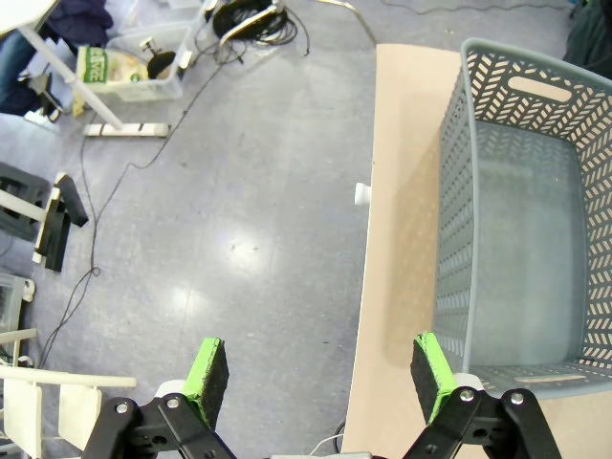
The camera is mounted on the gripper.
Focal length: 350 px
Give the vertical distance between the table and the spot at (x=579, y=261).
~0.0 cm
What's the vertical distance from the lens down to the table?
~35.0 cm
